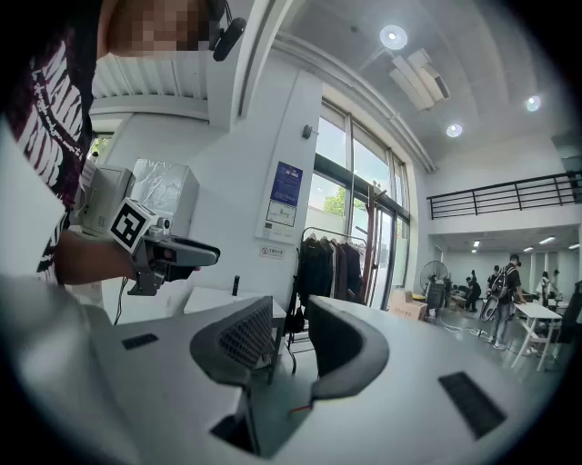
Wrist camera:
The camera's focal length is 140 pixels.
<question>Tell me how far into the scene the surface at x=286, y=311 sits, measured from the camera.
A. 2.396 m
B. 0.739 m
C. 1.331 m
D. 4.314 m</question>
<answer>C</answer>
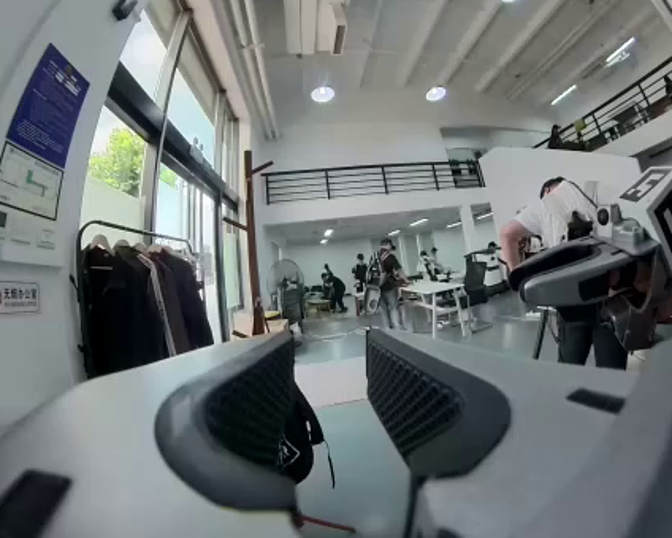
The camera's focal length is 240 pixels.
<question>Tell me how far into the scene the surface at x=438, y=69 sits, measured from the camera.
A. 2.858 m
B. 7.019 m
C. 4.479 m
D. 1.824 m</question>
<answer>C</answer>
